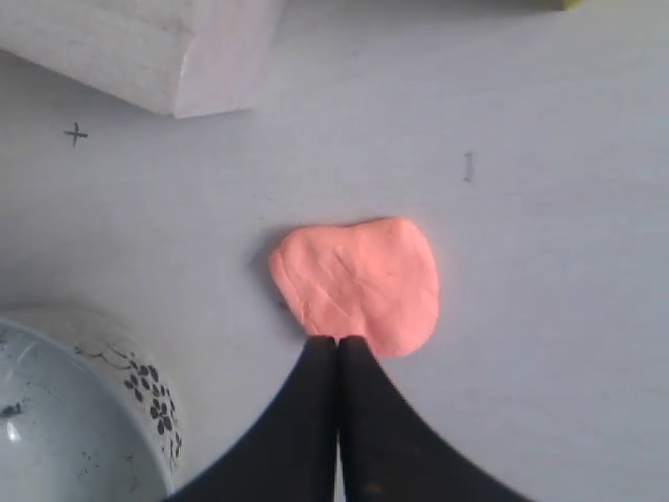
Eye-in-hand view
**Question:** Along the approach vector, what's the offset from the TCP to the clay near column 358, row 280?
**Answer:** 70 mm.

